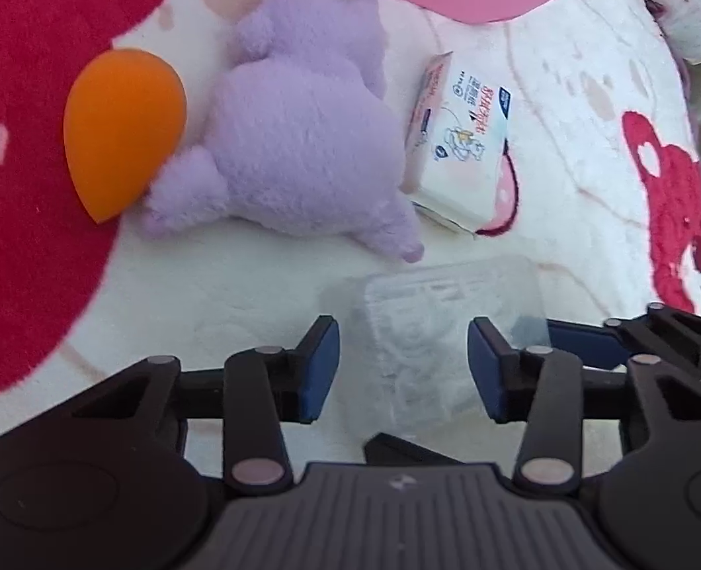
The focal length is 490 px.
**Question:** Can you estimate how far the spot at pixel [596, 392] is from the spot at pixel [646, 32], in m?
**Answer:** ~0.49 metres

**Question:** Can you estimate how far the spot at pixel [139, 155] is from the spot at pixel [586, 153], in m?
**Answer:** ~0.28 metres

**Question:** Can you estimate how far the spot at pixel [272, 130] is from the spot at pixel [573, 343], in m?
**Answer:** ~0.15 metres

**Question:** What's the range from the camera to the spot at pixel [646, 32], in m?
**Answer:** ~0.40 metres

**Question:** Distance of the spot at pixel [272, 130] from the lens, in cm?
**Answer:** ~15 centimetres

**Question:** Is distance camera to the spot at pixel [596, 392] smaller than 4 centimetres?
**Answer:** nope

